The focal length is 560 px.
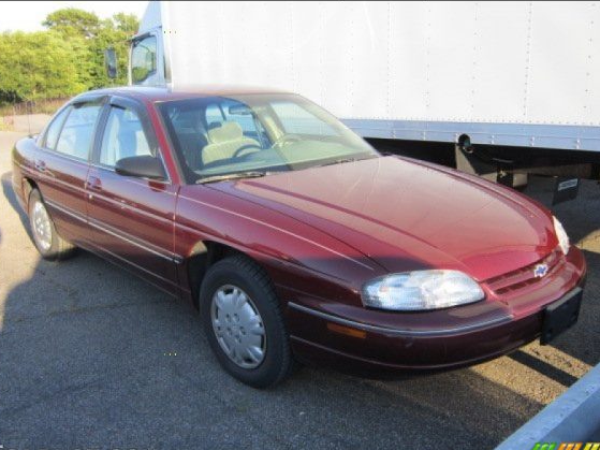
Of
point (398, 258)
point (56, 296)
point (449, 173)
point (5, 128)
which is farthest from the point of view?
point (5, 128)

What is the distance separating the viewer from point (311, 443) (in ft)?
8.26

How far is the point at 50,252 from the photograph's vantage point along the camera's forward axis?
5.12 m

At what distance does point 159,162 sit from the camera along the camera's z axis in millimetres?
3347

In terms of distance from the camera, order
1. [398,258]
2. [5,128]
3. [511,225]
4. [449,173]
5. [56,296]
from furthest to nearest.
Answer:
[5,128] → [56,296] → [449,173] → [511,225] → [398,258]

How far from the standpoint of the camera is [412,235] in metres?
2.57

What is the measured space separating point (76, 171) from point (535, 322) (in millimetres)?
3387

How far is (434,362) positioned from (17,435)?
1.98 meters

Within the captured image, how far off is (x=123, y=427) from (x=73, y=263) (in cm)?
285

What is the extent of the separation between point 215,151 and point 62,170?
1.70 meters

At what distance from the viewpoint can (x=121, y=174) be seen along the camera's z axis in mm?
3518

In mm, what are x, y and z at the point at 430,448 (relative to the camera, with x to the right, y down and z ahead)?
(580, 989, 2458)

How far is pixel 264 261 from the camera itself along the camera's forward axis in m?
2.69

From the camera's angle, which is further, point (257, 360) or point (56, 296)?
point (56, 296)

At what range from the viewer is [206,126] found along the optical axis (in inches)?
143

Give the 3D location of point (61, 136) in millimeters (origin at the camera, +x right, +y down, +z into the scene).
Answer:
(-2043, -754, 4767)

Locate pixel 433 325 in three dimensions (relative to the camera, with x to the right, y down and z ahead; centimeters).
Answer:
(55, 41, 229)

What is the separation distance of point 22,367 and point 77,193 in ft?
4.82

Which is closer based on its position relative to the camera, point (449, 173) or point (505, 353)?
point (505, 353)

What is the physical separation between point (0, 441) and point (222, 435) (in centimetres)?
105

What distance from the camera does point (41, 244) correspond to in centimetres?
525

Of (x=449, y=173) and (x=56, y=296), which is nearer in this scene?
(x=449, y=173)

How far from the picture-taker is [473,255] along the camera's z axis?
250 centimetres
